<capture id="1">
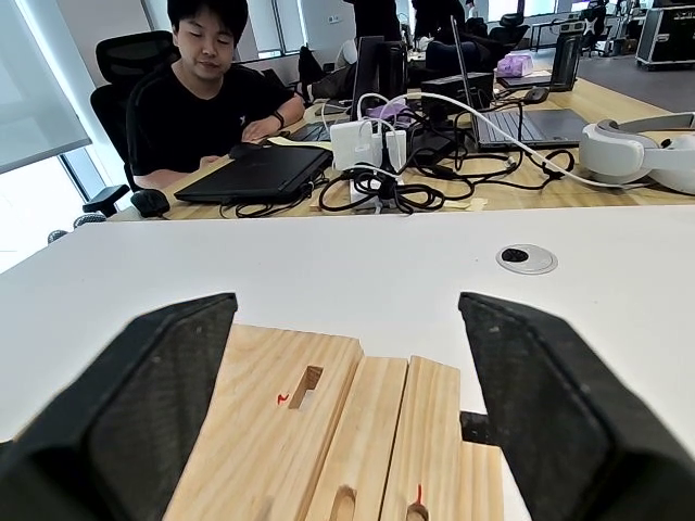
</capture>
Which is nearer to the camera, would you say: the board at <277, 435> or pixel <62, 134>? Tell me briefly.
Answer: The board at <277, 435> is closer.
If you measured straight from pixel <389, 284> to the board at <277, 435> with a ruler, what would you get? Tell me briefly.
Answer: Just about 19.3 centimetres.
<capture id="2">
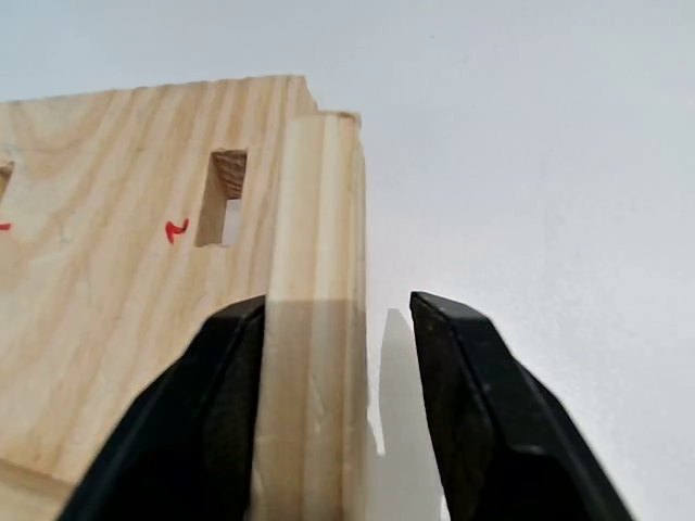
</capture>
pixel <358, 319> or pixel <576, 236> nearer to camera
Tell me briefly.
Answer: I'd say pixel <358, 319>.
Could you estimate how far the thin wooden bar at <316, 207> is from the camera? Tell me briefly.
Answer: Roughly 9.1 centimetres.
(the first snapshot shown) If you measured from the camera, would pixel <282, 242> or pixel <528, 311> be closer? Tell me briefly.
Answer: Should be pixel <528, 311>.
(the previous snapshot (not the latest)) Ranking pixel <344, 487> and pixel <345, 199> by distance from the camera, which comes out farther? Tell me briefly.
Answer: Pixel <345, 199>, I'd say.
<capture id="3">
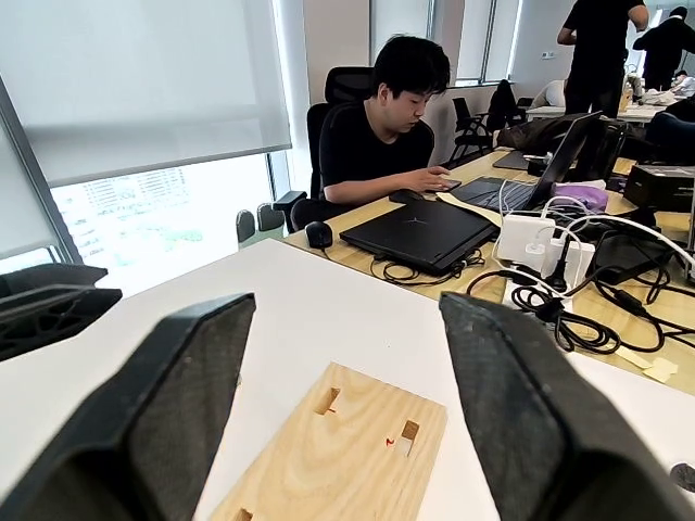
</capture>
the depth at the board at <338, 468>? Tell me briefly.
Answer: Roughly 26.1 centimetres from the viewpoint.
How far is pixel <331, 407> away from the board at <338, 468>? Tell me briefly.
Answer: That's roughly 5.6 centimetres.
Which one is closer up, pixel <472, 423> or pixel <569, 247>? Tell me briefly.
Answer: Pixel <472, 423> is nearer.
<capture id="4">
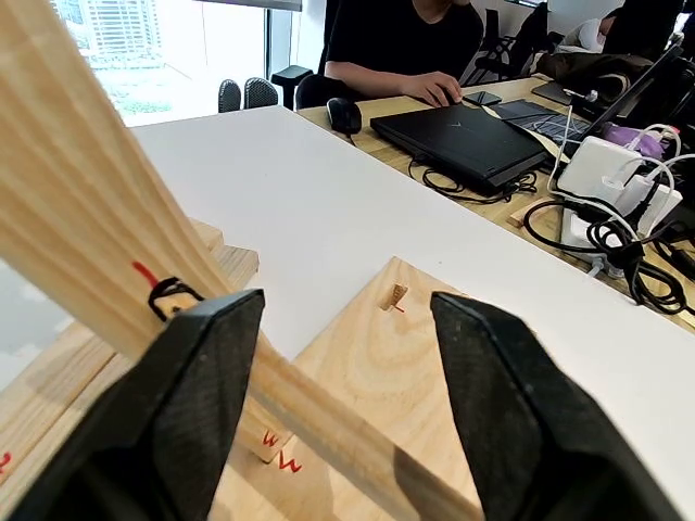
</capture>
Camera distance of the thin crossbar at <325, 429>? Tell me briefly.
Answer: Roughly 10.0 centimetres.
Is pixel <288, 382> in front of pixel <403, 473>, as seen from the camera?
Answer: No.
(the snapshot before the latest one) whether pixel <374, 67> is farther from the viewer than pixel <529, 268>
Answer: Yes.
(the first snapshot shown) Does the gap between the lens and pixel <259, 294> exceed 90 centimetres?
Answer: No.
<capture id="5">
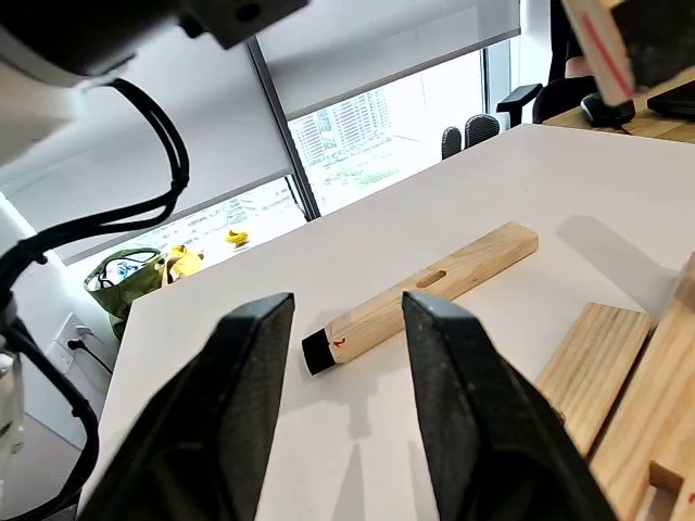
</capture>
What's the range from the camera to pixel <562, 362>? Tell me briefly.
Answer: 19.9 centimetres from the camera.
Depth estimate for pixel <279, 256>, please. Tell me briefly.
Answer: I'd say 46.0 centimetres.
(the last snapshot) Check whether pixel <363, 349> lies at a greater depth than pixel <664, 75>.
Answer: Yes.
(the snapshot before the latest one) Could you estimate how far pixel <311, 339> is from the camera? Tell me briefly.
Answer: The camera is 23.8 centimetres from pixel <311, 339>.
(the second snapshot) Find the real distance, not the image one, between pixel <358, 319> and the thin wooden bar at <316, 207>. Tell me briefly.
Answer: The distance is about 3.3 centimetres.
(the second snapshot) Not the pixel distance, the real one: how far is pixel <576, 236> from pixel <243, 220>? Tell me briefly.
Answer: Around 12.0 centimetres, point to point.
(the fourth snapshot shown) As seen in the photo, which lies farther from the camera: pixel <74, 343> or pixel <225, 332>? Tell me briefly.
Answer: Probably pixel <74, 343>.
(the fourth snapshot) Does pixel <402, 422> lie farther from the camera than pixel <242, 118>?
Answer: No.
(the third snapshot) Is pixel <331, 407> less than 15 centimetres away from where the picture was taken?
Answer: No.
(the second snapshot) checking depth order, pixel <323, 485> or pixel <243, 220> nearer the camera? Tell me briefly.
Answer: Pixel <323, 485>, by the look of it.
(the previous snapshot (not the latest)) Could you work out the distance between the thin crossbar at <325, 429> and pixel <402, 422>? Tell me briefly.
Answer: About 9.4 centimetres, straight-line.
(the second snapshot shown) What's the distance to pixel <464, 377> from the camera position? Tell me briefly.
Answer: Pixel <464, 377> sits about 6.2 centimetres away.
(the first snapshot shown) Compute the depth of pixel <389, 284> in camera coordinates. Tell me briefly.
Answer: Around 35.0 centimetres.
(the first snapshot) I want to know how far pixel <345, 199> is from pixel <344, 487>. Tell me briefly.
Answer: Roughly 48.6 centimetres in a straight line.
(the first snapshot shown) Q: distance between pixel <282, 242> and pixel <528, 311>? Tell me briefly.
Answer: They're about 41.4 centimetres apart.
